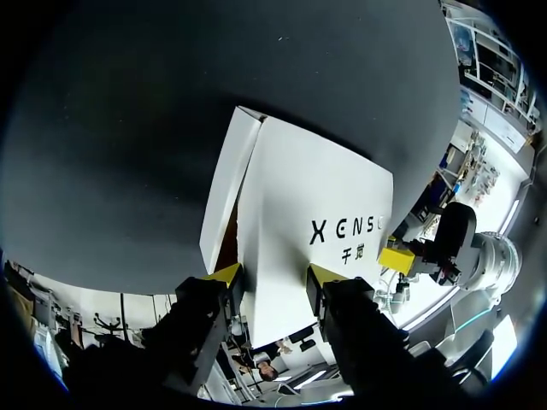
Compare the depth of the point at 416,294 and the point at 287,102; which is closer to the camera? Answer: point at 287,102
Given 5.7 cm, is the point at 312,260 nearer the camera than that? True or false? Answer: False
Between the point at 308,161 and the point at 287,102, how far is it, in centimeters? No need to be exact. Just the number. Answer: 5
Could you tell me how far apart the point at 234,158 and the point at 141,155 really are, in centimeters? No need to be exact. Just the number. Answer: 7
